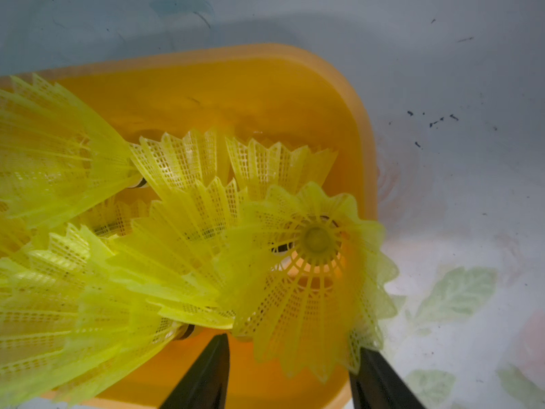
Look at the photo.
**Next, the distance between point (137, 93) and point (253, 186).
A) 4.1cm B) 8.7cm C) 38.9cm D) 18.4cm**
B

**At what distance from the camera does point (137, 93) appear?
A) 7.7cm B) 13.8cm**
B

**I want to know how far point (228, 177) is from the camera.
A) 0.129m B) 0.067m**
A

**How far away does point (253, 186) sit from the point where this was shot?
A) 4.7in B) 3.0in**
A

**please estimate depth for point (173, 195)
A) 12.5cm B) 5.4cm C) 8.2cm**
A

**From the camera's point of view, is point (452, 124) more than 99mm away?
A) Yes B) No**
A

